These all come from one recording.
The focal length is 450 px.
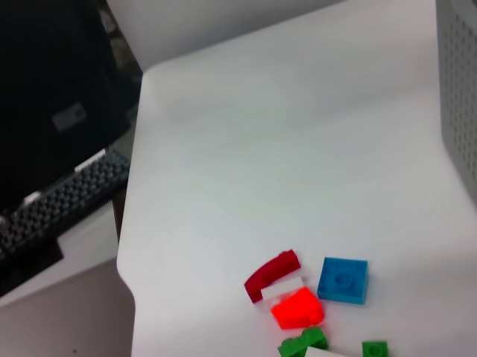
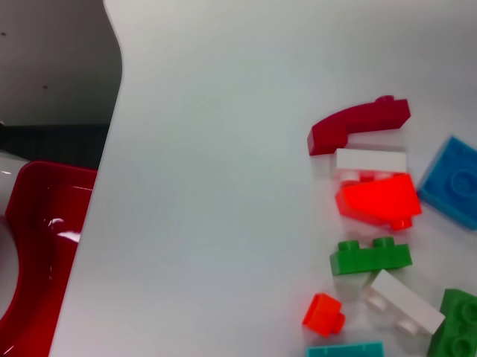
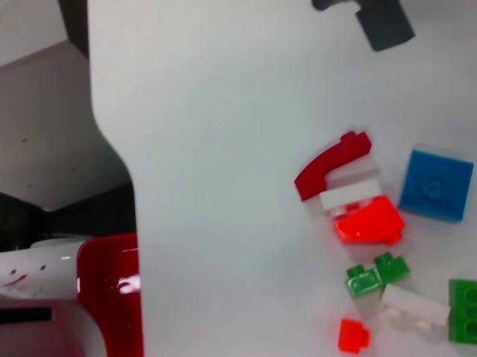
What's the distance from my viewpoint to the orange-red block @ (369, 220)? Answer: approx. 23.7cm
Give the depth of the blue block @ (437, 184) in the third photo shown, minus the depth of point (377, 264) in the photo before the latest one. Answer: 4.8cm
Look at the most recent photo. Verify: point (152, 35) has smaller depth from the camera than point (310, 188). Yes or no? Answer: no
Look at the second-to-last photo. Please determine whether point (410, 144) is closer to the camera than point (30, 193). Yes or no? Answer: yes
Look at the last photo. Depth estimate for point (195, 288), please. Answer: approx. 25.6cm
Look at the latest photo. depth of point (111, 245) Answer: approx. 74.3cm
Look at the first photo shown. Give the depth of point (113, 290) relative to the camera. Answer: approx. 77.0cm
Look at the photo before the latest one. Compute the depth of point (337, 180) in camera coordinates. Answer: approx. 21.7cm
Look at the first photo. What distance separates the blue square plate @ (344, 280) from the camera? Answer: approx. 32.5cm
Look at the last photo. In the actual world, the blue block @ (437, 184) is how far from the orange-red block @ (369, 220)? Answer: approx. 4.1cm
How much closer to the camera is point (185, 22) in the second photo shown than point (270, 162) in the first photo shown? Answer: 21.7cm
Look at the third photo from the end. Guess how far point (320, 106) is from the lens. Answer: approx. 50.0cm
